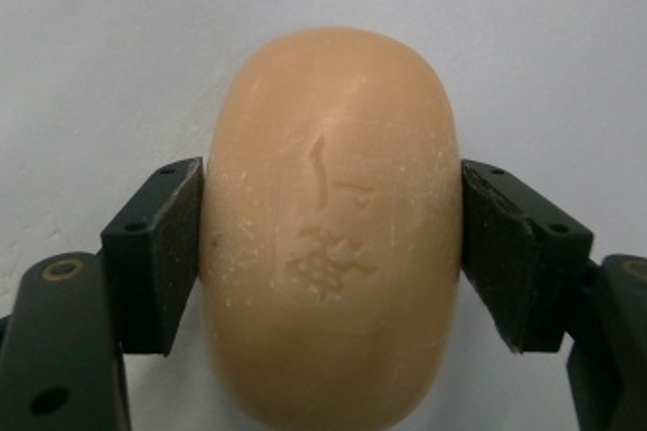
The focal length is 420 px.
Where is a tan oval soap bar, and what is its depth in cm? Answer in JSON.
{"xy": [331, 250], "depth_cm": 8.0}
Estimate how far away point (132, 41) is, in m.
0.117
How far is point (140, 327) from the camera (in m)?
0.076
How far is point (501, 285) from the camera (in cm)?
8.2
